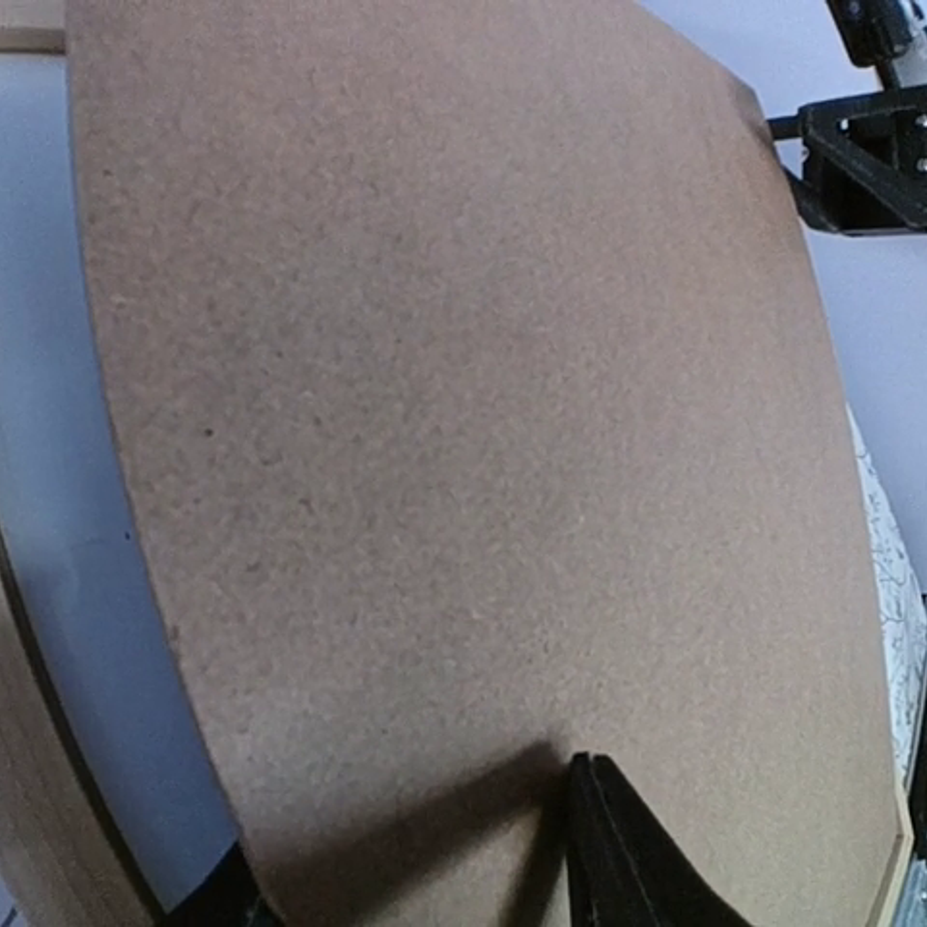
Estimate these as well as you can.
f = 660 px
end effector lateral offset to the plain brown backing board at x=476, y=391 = 0.3 centimetres to the right
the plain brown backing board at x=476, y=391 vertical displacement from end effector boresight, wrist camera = 5.4 centimetres up
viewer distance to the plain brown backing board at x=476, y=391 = 9.5 centimetres
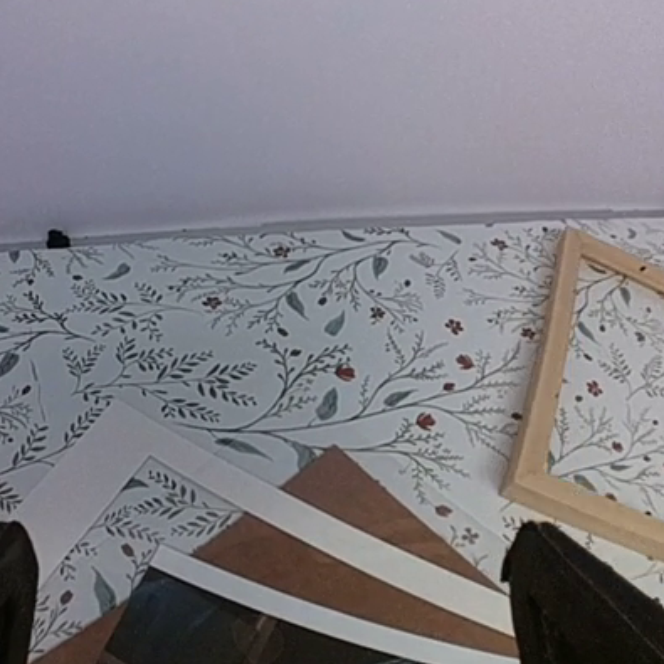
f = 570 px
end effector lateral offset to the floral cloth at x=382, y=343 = 9.1 centimetres to the right
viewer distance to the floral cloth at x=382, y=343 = 46.7 centimetres
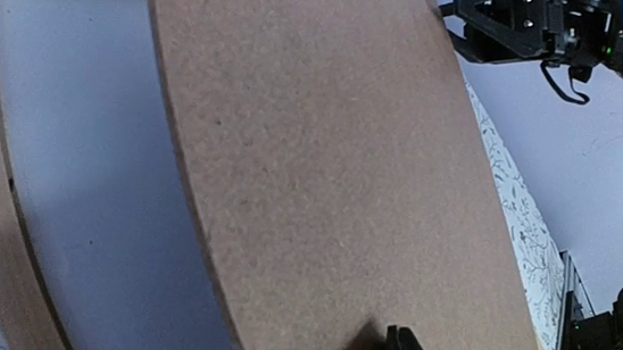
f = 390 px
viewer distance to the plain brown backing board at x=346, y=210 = 9.7 centimetres
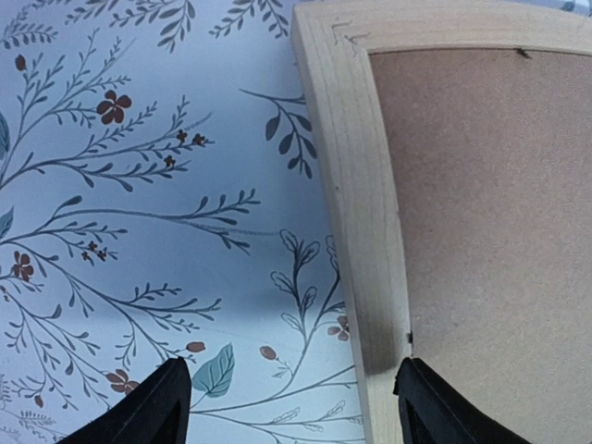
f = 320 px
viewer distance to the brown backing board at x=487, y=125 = 10.7 centimetres
